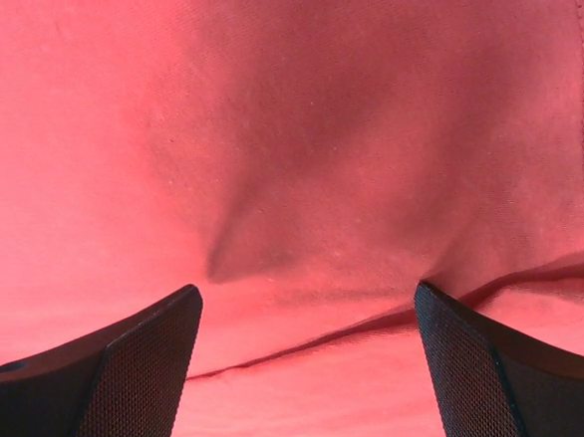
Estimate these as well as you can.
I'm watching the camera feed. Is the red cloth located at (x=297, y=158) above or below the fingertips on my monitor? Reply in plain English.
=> The red cloth located at (x=297, y=158) appears above the fingertips in the photo.
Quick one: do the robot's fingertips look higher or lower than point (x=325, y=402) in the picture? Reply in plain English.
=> The robot's fingertips are higher in the picture.
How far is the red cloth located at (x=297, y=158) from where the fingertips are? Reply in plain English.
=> From the fingertips, the distance to the red cloth located at (x=297, y=158) comes to 55 millimetres.
